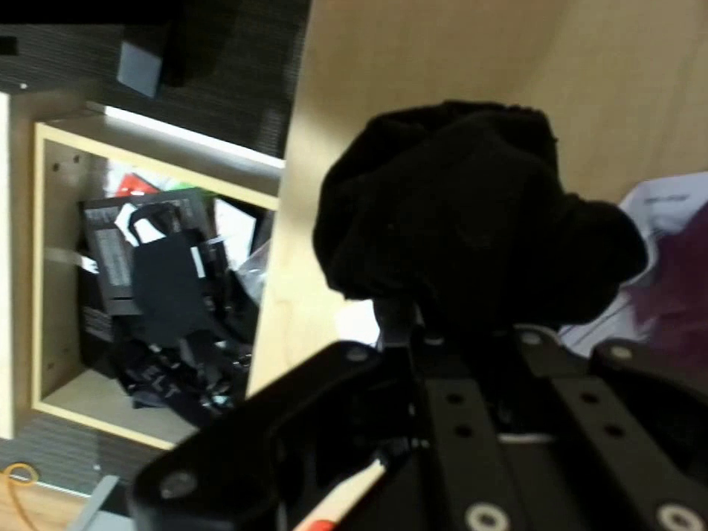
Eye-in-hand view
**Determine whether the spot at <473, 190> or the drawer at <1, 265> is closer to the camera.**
spot at <473, 190>

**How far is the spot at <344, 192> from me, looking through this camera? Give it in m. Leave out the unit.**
0.149

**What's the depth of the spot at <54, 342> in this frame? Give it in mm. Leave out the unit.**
609

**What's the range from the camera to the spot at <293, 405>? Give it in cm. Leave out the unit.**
10.2

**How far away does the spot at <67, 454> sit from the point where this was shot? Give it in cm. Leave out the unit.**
154.7

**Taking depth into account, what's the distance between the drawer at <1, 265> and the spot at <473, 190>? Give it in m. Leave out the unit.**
0.523

